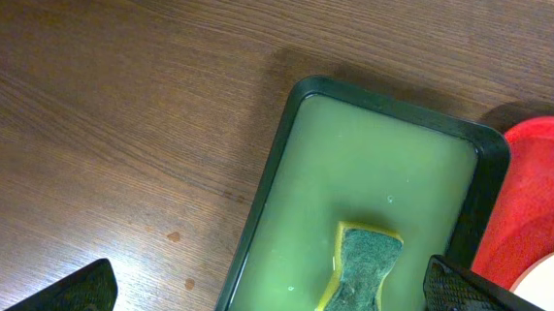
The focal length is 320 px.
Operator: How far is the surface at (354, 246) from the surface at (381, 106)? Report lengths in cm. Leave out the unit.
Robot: 12.9
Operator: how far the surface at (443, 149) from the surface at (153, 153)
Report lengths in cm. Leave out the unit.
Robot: 29.0
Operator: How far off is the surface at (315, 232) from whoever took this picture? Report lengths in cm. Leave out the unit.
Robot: 30.5
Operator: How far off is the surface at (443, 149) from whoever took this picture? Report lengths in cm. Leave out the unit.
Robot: 29.6
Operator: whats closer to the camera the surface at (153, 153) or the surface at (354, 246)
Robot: surface at (354, 246)
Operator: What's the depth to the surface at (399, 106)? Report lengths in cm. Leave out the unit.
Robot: 27.9
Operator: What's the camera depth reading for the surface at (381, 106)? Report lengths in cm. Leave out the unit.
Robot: 29.0
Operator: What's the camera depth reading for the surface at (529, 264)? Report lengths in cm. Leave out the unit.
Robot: 28.4
